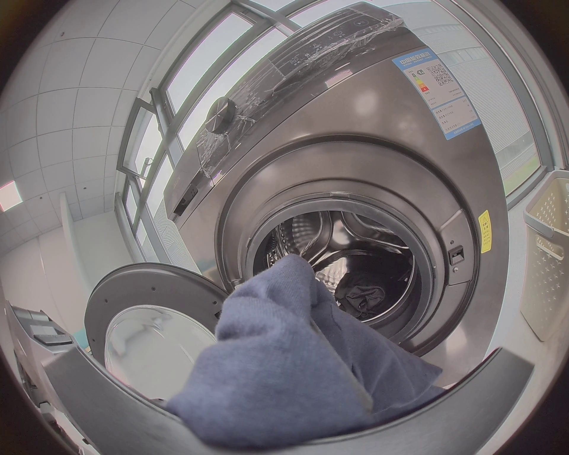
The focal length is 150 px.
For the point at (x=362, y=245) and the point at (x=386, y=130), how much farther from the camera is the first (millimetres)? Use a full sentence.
The offset in depth of the point at (x=362, y=245) relative to the point at (x=386, y=130) is 315 millimeters.
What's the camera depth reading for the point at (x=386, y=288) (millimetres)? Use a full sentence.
The estimated depth of the point at (x=386, y=288) from the camera is 286 millimeters.
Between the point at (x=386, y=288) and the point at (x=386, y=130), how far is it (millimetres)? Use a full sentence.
The point at (x=386, y=288) lies at a distance from the point at (x=386, y=130) of about 307 millimeters.
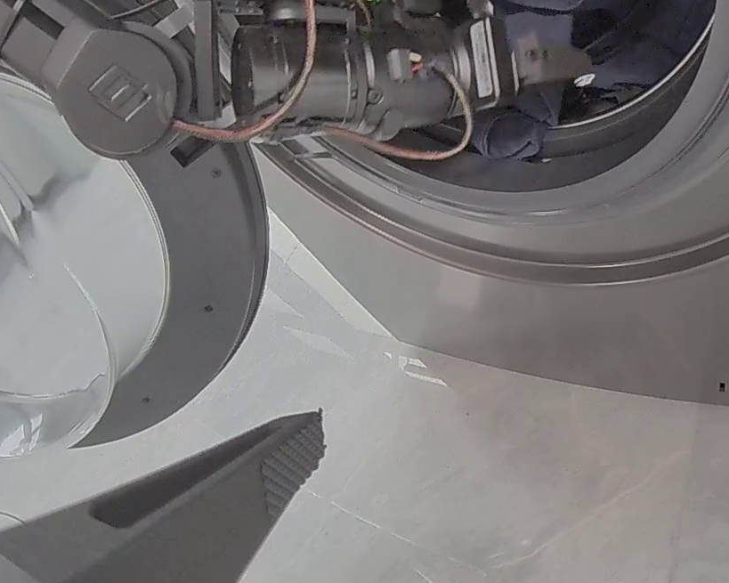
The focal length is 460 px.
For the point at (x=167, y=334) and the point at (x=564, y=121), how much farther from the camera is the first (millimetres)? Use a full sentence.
The offset in depth of the point at (x=167, y=334) relative to the point at (x=564, y=121) is 137 millimeters.
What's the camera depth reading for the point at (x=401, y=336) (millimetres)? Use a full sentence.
The estimated depth of the point at (x=401, y=336) from the camera is 652 millimeters.
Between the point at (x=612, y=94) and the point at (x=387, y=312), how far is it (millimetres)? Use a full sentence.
The point at (x=612, y=94) lies at a distance from the point at (x=387, y=312) of about 378 millimeters.
